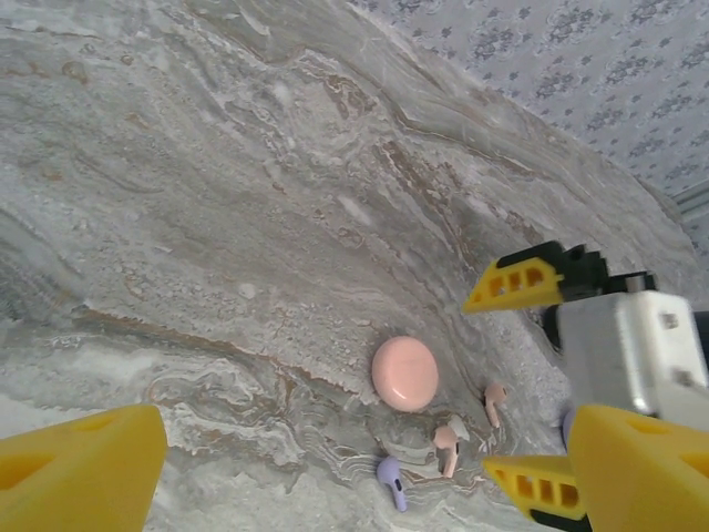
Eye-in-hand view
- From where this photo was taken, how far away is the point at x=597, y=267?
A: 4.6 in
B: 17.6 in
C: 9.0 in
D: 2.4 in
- C
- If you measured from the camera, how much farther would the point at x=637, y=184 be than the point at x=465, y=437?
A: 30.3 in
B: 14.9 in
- B
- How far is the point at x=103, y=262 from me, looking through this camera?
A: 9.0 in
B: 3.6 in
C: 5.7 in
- A
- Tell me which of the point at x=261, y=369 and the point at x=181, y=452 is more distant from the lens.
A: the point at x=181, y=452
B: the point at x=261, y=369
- B
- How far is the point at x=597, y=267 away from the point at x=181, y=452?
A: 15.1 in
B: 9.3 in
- B
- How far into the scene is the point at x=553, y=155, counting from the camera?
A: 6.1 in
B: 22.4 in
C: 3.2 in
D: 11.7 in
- B
